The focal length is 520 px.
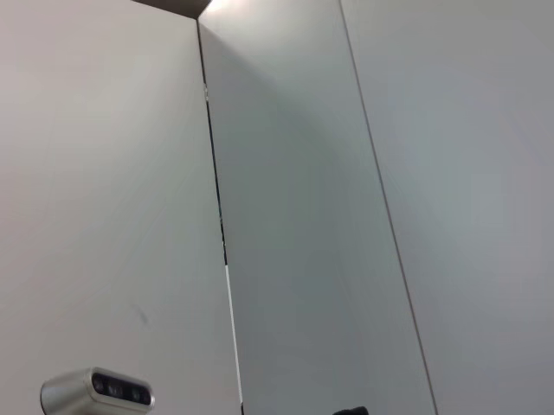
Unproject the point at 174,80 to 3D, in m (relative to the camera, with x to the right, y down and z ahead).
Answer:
(-0.223, -0.263, 1.082)

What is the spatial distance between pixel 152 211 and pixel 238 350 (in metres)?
0.292

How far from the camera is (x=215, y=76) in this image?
1105mm

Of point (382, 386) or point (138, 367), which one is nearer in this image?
point (382, 386)

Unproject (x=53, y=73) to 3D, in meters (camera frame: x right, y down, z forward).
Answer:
(-0.406, -0.240, 0.936)

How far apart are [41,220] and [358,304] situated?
0.511 meters

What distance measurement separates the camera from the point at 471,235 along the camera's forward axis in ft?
1.961

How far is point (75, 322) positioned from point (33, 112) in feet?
1.178

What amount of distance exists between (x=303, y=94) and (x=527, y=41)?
37.5 cm

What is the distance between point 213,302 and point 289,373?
207 millimetres

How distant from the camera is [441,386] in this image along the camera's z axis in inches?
23.88

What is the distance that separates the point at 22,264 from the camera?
2.627 feet

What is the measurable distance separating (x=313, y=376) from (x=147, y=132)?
0.544 metres

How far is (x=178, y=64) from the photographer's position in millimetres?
1107

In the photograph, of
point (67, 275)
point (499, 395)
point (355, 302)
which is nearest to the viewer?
point (499, 395)

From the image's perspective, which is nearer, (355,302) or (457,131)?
(457,131)

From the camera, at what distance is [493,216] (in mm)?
579

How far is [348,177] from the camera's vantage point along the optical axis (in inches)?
30.00

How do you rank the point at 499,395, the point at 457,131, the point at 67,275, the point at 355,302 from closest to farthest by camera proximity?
the point at 499,395 < the point at 457,131 < the point at 355,302 < the point at 67,275

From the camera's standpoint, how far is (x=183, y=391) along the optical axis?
34.02 inches

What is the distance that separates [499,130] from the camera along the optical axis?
23.01 inches

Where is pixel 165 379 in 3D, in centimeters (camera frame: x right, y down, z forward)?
(-19.0, 27.8, 85.5)

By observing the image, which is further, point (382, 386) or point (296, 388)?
point (296, 388)
